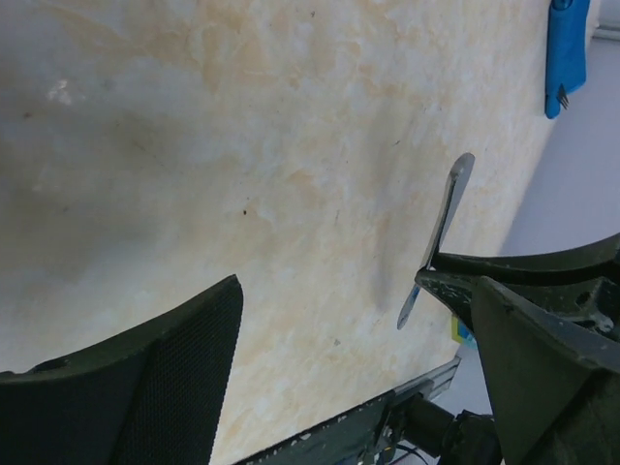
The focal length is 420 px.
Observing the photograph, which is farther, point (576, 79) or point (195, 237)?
point (576, 79)

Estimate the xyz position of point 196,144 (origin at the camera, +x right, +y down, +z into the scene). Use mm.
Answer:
(-41, -32, 159)

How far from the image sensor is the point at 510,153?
0.552 meters

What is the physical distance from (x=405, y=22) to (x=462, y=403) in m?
0.800

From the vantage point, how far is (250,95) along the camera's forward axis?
0.170 m

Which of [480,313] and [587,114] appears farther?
[587,114]

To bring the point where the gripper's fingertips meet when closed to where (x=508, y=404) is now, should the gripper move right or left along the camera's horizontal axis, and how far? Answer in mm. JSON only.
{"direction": "right", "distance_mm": 36}

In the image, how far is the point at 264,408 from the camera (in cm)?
27.3

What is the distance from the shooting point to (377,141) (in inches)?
10.21

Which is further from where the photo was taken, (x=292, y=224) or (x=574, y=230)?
(x=574, y=230)

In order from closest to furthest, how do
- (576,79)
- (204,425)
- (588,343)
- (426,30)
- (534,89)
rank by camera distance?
1. (588,343)
2. (204,425)
3. (426,30)
4. (534,89)
5. (576,79)

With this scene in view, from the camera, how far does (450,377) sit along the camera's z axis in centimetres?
81.7

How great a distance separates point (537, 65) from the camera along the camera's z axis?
496mm

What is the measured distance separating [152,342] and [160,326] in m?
0.011

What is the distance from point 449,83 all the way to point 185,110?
9.21 inches

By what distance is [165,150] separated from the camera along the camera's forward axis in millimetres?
151

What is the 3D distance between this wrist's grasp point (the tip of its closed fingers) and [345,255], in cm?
13.4

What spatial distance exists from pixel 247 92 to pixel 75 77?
2.47 inches

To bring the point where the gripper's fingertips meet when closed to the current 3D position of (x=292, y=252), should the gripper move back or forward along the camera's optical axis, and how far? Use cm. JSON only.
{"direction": "forward", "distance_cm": 8.5}

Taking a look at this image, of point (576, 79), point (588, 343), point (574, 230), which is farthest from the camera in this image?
point (574, 230)

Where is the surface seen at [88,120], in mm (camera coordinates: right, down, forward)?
(-64, -32, 128)

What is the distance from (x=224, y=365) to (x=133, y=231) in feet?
0.190

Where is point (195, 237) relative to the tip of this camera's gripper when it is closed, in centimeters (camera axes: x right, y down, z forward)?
(-6.3, -1.7, 2.7)

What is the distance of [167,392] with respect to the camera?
0.095 meters

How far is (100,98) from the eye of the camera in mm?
128

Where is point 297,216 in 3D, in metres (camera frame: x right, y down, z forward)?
(-0.006, -0.008, 0.225)
